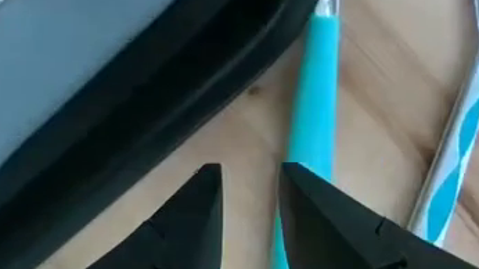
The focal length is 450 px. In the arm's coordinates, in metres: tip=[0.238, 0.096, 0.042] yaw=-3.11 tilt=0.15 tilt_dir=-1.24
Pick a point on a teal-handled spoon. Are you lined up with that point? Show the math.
Teal-handled spoon: at (316, 83)
Going straight down, the gripper lands at: (254, 133)
Offset right in the image: about 0.020 m
Offset up in the image: about 0.018 m
Image right, in the arm's axes = (cos(yaw), sin(yaw)) = (cos(-3.11), sin(-3.11)) = (-1.000, -0.032)
Image up, in the arm's axes = (-sin(yaw), cos(yaw)) = (0.032, -1.000)
Move = offset right * image right + offset up * image up = 0.020 * (-1.000, -0.032) + 0.018 * (0.032, -1.000) = (-0.019, -0.019) m
Target = tip + move = (0.238, 0.096) + (-0.019, -0.019) = (0.219, 0.077) m
Distance to move = sqrt((-0.019)^2 + (-0.019)^2) = 0.027 m
Lined up (within 0.02 m)? 0.027 >= 0.02, so no
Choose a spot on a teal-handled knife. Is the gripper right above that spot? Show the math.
Teal-handled knife: at (470, 100)
Going straight down, the gripper lands at: (254, 133)
Offset right in the image: about 0.073 m
Offset up in the image: about 0.013 m
Image right, in the arm's axes = (cos(yaw), sin(yaw)) = (cos(-3.11), sin(-3.11)) = (-1.000, -0.032)
Image up, in the arm's axes = (-sin(yaw), cos(yaw)) = (0.032, -1.000)
Move = offset right * image right + offset up * image up = 0.073 * (-1.000, -0.032) + 0.013 * (0.032, -1.000) = (-0.073, -0.015) m
Target = tip + move = (0.238, 0.096) + (-0.073, -0.015) = (0.165, 0.081) m
Distance to move = sqrt((-0.073)^2 + (-0.015)^2) = 0.075 m
Lined up (within 0.02 m)? 0.075 >= 0.02, so no
